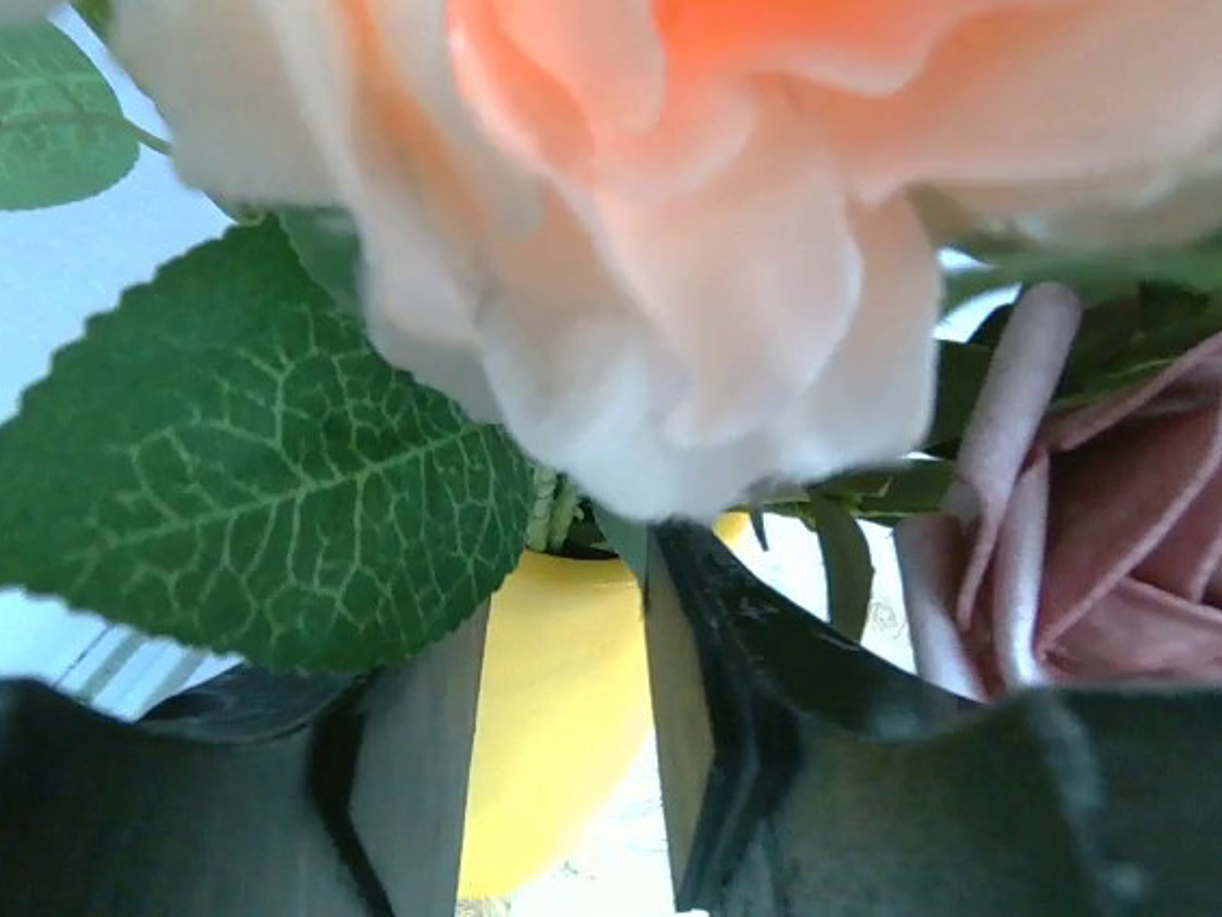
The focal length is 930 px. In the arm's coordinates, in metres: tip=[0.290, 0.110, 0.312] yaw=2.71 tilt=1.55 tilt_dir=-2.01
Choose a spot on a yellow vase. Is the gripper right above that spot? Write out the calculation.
Yellow vase: at (563, 695)
Where the gripper would land: (511, 663)
Gap right in the picture ≈ 0.016 m
Gap up in the picture ≈ 0.005 m, ignoring height (the point only appears below the landing spot because of the viewpoint)
Picture right, in the arm's axes = (cos(yaw), sin(yaw)) = (cos(2.71), sin(2.71)) = (-0.908, 0.418)
Picture up, in the arm's axes = (-sin(yaw), cos(yaw)) = (-0.418, -0.908)
Move = gap right · picture right + gap up · picture up = 0.016 · (-0.908, 0.418) + 0.005 · (-0.418, -0.908) = (-0.017, 0.002) m
New position = tip + move = (0.290, 0.110) + (-0.017, 0.002) = (0.273, 0.112) m
Length of the move = √((-0.017)² + 0.002²) = 0.017 m
Lined up (within 0.02 m)? 0.017 < 0.02, so yes
